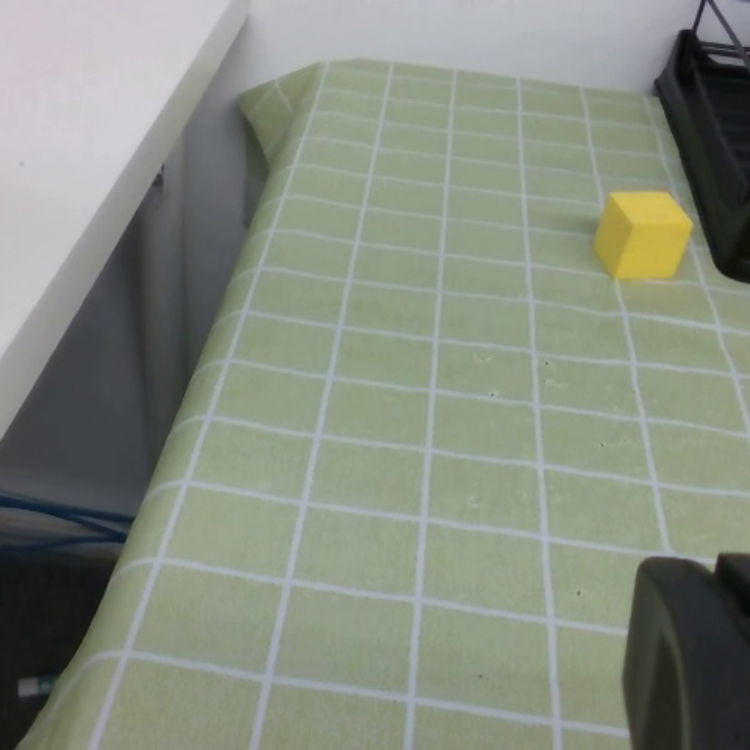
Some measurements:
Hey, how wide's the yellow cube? 53 millimeters or so.
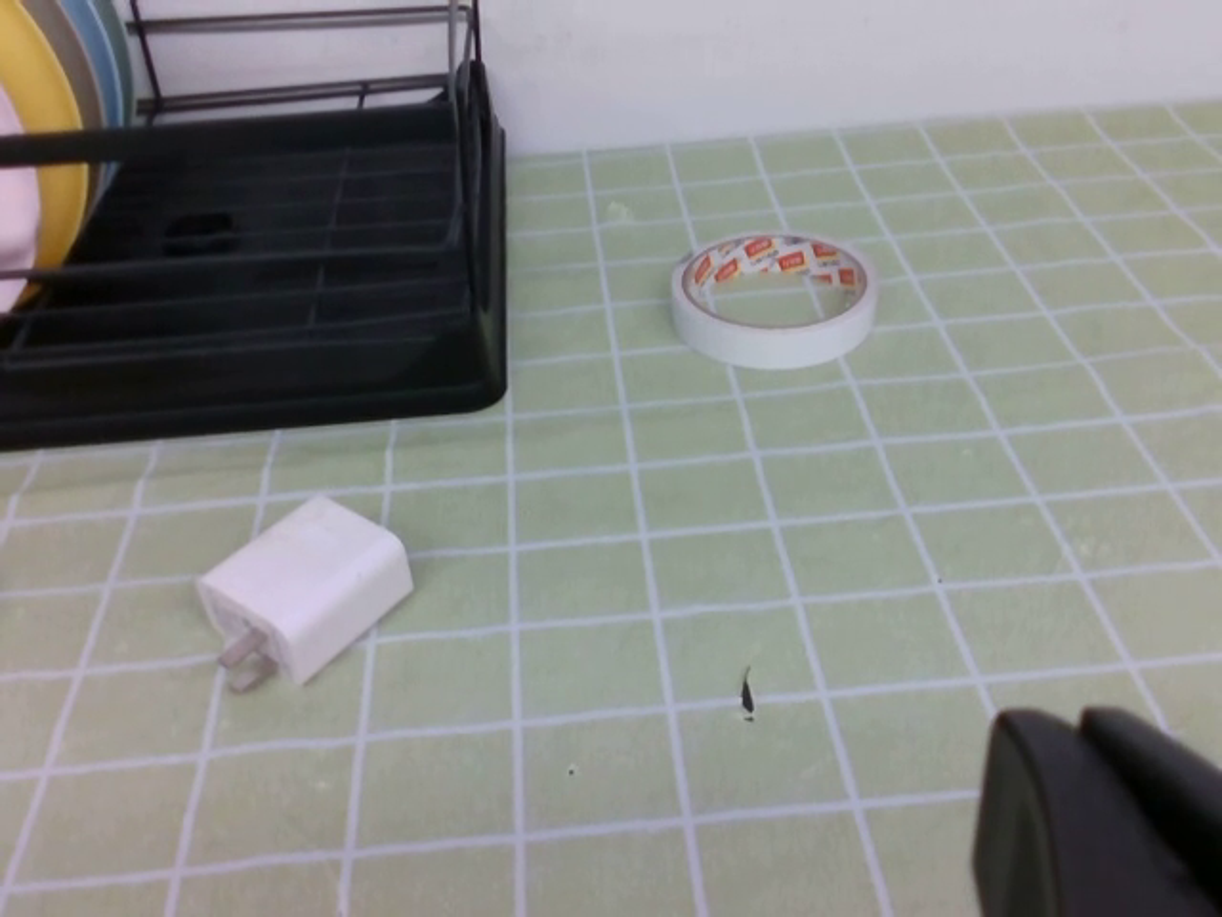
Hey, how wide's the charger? 66 millimeters or so.
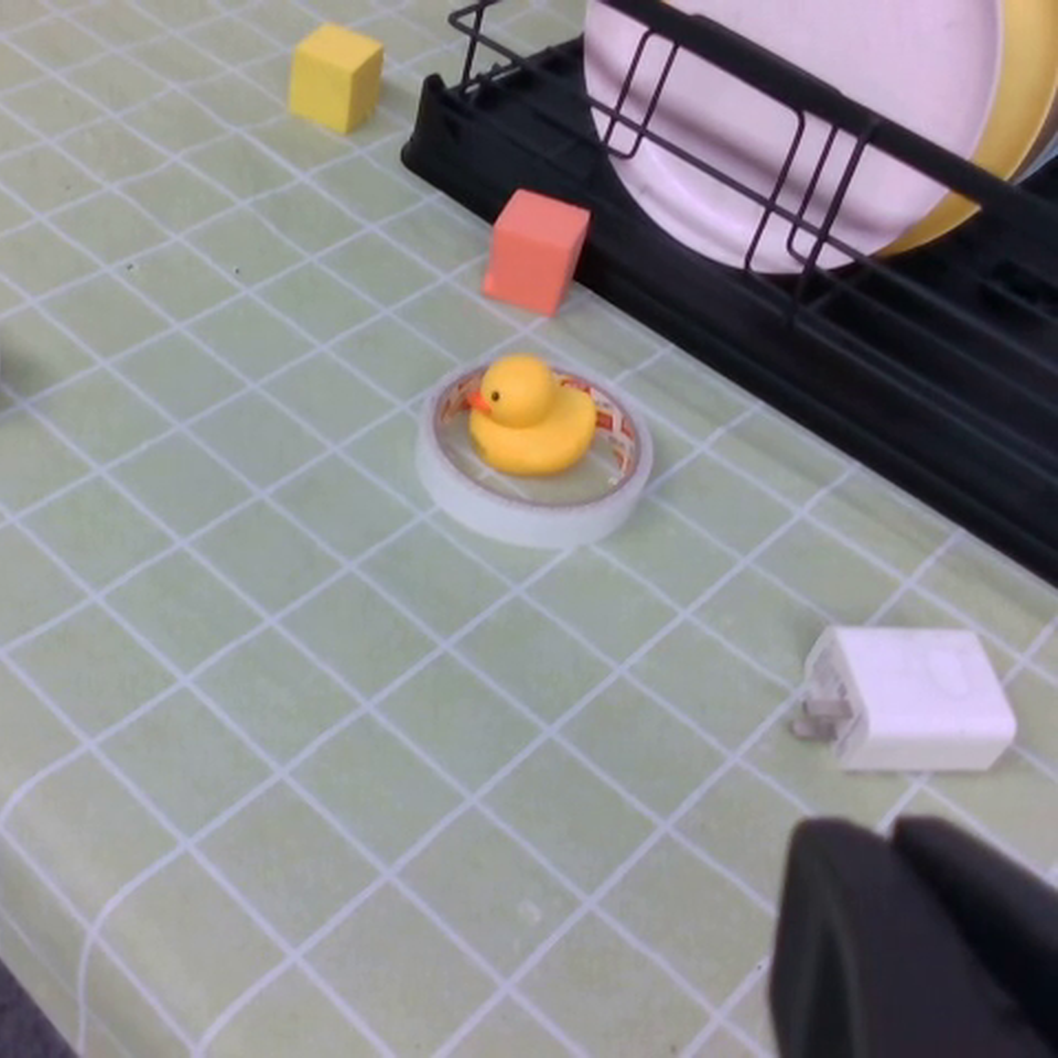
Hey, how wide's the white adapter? 48 millimeters or so.
